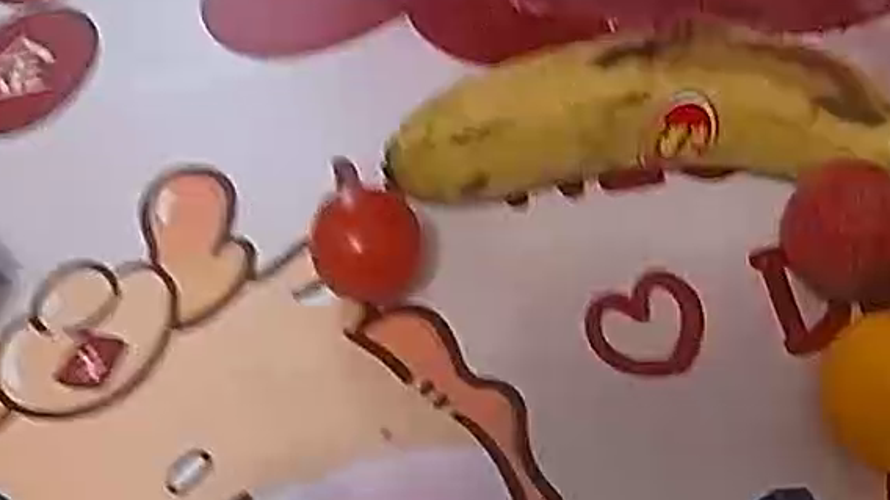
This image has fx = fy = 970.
To place the cherry tomato at pixel (370, 242) at the banana at pixel (709, 93), the robot would have to move it horizontally to the right in the image.
Toward the cherry tomato at pixel (370, 242), the banana at pixel (709, 93) must move in the image in this vertical direction: down.
